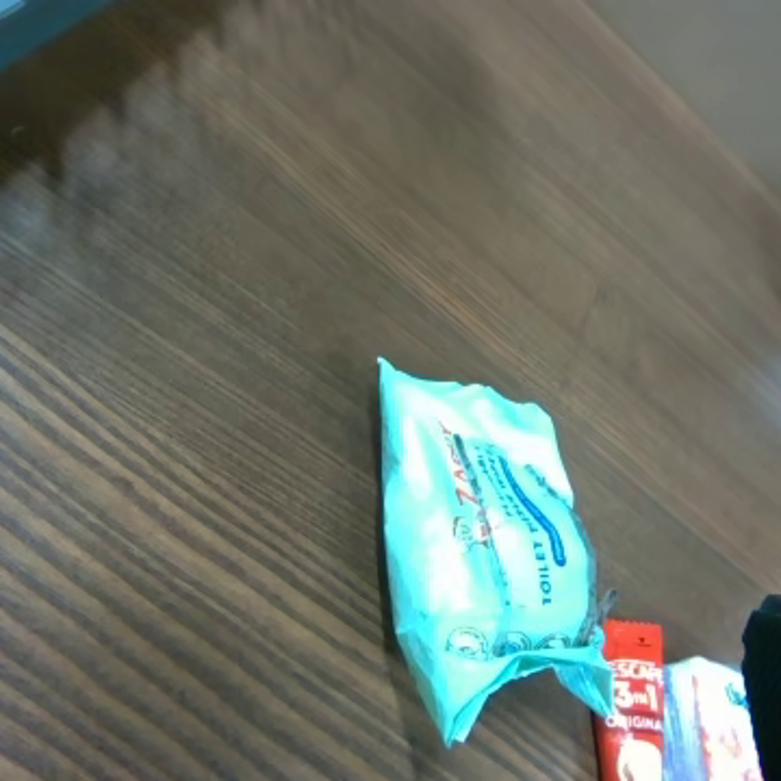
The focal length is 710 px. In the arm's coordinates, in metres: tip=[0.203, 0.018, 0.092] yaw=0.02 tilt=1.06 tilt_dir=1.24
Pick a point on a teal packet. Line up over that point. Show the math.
Teal packet: pixel (491, 554)
Going straight down, the gripper lands at: (147, 702)
Gap right in the image ≈ 0.085 m
Gap up in the image ≈ 0.042 m
Image right, in the arm's axes = (cos(yaw), sin(yaw)) = (cos(0.02), sin(0.02)) = (1.000, 0.020)
Image up, in the arm's axes = (-sin(yaw), cos(yaw)) = (-0.020, 1.000)
Move = gap right * image right + gap up * image up = 0.085 * (1.000, 0.020) + 0.042 * (-0.020, 1.000) = (0.084, 0.044) m
New position = tip + move = (0.203, 0.018) + (0.084, 0.044) = (0.287, 0.062) m
Distance to move = sqrt(0.084^2 + 0.044^2) = 0.095 m
Already lined up (within 0.02 m)? 0.095 >= 0.02, so no
